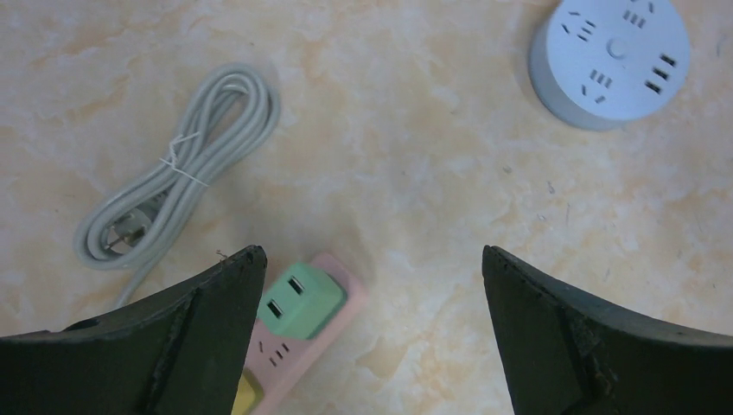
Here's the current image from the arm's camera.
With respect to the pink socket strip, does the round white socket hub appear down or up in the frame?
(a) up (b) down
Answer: a
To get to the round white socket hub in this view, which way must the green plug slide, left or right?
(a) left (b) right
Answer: b
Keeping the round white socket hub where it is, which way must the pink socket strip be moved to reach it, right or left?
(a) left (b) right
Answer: b
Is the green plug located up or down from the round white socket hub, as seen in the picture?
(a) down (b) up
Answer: a
